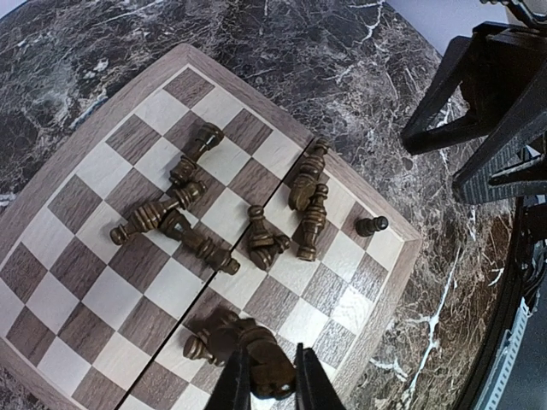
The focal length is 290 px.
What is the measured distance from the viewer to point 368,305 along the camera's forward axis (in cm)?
21.7

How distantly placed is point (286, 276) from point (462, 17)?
547mm

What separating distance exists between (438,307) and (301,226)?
0.648 ft

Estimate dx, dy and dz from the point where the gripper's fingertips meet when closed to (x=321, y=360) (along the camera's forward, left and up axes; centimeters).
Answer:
(10.2, -3.9, -5.9)

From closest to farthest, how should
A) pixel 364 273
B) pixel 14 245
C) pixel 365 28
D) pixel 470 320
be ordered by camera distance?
pixel 14 245
pixel 364 273
pixel 470 320
pixel 365 28

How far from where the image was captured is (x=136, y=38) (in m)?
0.24

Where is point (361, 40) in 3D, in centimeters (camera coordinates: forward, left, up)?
(33.9, -13.0, 22.4)

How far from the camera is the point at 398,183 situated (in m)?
0.29

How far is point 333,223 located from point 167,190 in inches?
4.95

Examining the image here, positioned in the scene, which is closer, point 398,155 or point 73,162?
point 73,162

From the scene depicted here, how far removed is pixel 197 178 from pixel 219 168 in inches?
0.66

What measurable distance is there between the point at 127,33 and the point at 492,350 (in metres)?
0.59

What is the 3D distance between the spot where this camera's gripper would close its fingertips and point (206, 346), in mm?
84

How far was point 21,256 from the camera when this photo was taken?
14.6 centimetres

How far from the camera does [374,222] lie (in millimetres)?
210

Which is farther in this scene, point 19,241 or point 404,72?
point 404,72

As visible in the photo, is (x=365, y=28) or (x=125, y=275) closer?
(x=125, y=275)

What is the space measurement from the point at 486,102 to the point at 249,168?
169 millimetres

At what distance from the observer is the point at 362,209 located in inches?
9.27

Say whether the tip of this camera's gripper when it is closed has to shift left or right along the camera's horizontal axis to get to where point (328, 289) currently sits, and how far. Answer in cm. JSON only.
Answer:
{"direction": "right", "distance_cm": 4.4}

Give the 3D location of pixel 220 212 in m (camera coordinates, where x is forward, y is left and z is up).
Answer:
(0.197, 0.031, -0.004)

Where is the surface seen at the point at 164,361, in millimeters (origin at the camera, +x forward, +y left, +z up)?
(161, 65, -99)

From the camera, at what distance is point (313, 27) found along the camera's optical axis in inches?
12.36

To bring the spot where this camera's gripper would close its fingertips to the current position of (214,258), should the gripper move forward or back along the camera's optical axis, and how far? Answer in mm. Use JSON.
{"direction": "forward", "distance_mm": 82}

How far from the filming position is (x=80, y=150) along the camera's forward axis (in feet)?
0.58

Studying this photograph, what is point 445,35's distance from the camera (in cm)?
41.6

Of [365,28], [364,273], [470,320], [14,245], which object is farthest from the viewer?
[365,28]
